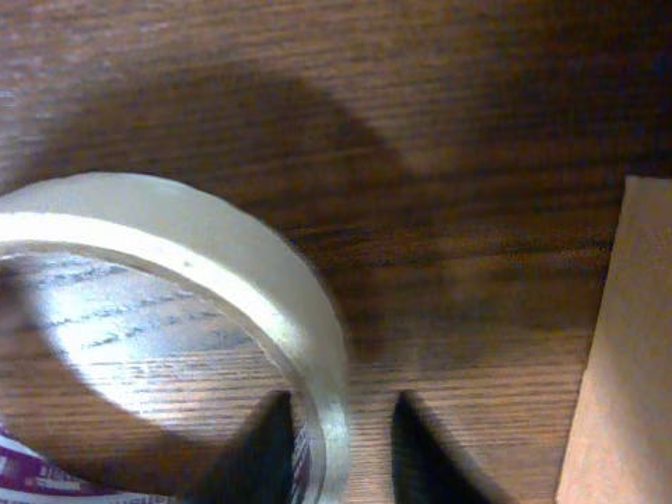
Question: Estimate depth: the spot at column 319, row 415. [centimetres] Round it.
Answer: I'd say 8cm.

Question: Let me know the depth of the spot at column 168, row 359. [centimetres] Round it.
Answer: Looks like 10cm.

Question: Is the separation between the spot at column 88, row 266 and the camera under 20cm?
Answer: yes

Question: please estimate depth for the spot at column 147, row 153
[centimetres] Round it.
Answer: Maybe 9cm.

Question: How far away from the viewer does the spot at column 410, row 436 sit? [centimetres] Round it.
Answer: Depth: 7cm.

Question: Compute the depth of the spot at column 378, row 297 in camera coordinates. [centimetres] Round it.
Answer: 10cm.

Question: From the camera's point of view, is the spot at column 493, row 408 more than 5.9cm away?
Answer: yes

